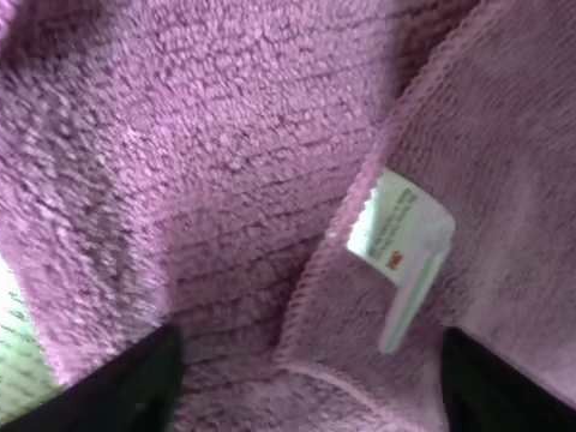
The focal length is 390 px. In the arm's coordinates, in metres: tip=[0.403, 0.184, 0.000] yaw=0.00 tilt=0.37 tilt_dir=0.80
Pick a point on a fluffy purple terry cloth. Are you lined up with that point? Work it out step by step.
Fluffy purple terry cloth: pixel (171, 136)
Spot straight below the gripper: (296, 342)
Gap right in the picture: about -0.028 m
Gap up in the picture: about 0.052 m
Picture right, in the arm's axes = (cos(yaw), sin(yaw)) = (cos(0.00), sin(0.00)) = (1.000, 0.000)
Picture up, in the arm's axes = (-sin(yaw), cos(yaw)) = (0.000, 1.000)
Move = gap right * picture right + gap up * picture up = -0.028 * (1.000, 0.000) + 0.052 * (0.000, 1.000) = (-0.028, 0.052) m
Target = tip + move = (0.403, 0.184) + (-0.028, 0.052) = (0.375, 0.236) m
Distance to move = sqrt((-0.028)^2 + 0.052^2) = 0.059 m
Lined up (within 0.02 m)? 0.059 >= 0.02, so no
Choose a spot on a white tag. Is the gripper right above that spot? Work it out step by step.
White tag: pixel (402, 229)
Spot straight below the gripper: (296, 342)
Gap right in the picture: about 0.028 m
Gap up in the picture: about 0.029 m
Picture right, in the arm's axes = (cos(yaw), sin(yaw)) = (cos(0.00), sin(0.00)) = (1.000, 0.000)
Picture up, in the arm's axes = (-sin(yaw), cos(yaw)) = (0.000, 1.000)
Move = gap right * picture right + gap up * picture up = 0.028 * (1.000, 0.000) + 0.029 * (0.000, 1.000) = (0.028, 0.029) m
Target = tip + move = (0.403, 0.184) + (0.028, 0.029) = (0.431, 0.213) m
Distance to move = sqrt(0.028^2 + 0.029^2) = 0.040 m
Lined up (within 0.02 m)? 0.040 >= 0.02, so no
